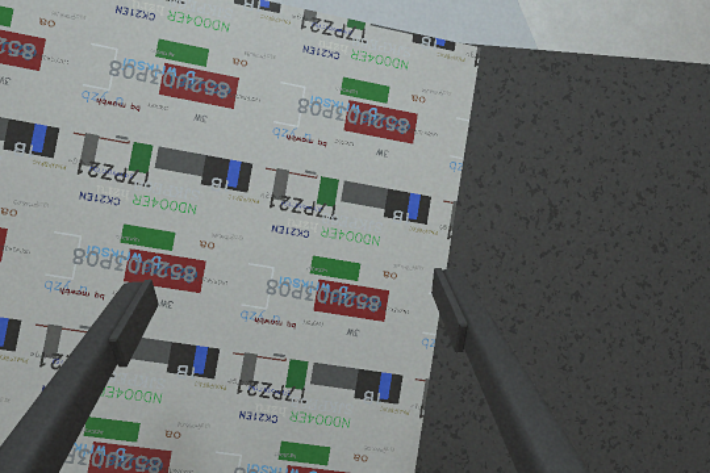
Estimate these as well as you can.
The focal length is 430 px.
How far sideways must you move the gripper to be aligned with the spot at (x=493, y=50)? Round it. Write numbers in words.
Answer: Nine centimetres to the right
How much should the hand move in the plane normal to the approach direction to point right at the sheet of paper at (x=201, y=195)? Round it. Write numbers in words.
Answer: Four centimetres to the left and one centimetre up
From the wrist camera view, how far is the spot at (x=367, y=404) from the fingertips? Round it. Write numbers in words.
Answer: Seven centimetres
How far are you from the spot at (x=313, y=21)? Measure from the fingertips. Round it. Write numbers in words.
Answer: Eleven centimetres
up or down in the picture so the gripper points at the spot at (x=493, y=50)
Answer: Up
